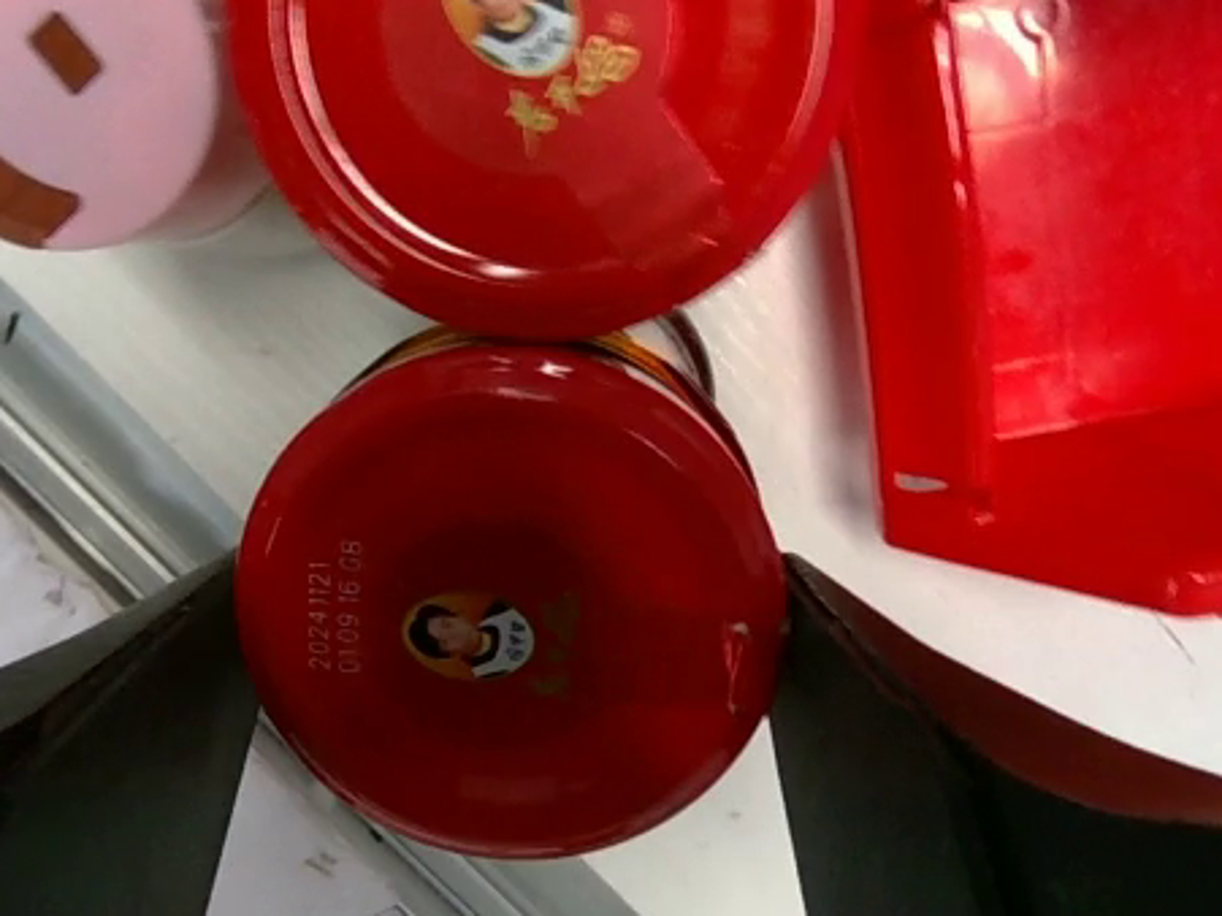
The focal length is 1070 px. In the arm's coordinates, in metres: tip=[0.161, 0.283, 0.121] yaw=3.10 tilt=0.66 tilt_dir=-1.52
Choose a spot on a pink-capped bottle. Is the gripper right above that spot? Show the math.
Pink-capped bottle: at (58, 66)
Where the gripper would land: (514, 578)
Gap right in the image: about -0.060 m
Gap up in the image: about 0.069 m
Image right, in the arm's axes = (cos(yaw), sin(yaw)) = (cos(3.10), sin(3.10)) = (-0.999, 0.042)
Image up, in the arm's axes = (-sin(yaw), cos(yaw)) = (-0.042, -0.999)
Move = gap right * image right + gap up * image up = -0.060 * (-0.999, 0.042) + 0.069 * (-0.042, -0.999) = (0.057, -0.071) m
Target = tip + move = (0.161, 0.283) + (0.057, -0.071) = (0.218, 0.212) m
Length of the move = sqrt(0.057^2 + (-0.071)^2) = 0.091 m
Lined up (within 0.02 m)? 0.091 >= 0.02, so no
